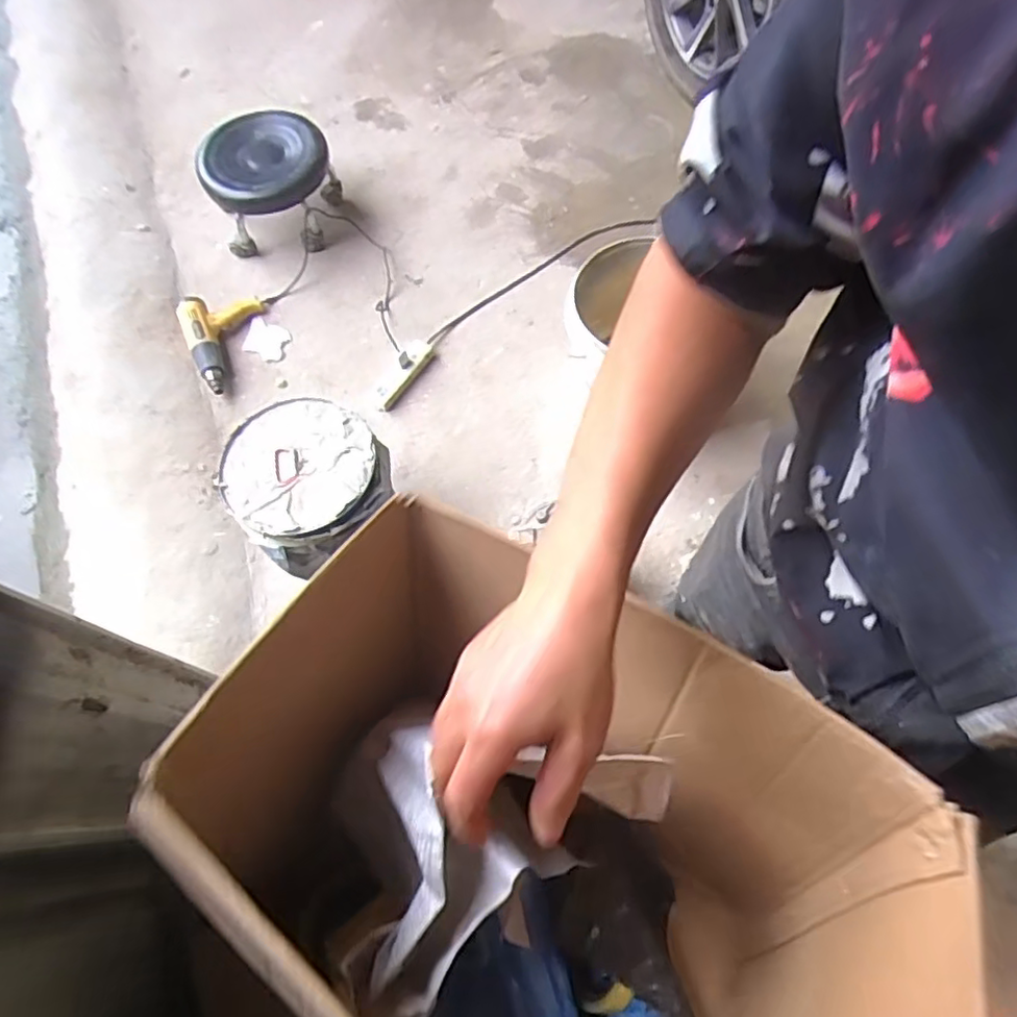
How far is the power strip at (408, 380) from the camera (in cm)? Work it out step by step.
Edges: (429, 344), (380, 411)
Actual span ≈ 20.1 cm
Span in the image = √((429 − 380)² + (411 − 344)²) = 83 px
Focal length ≈ 650 px
Depth = focal length × actual span / span in the image = 650 × 20.1 / 83 = 157.4 cm
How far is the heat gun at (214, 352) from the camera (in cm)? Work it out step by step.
Edges: (226, 307), (226, 394)
Actual span ≈ 21.5 cm
Span in the image = 394 − 307 = 87 px
Depth = focal length × actual span / span in the image = 650 × 21.5 / 87 = 160.6 cm
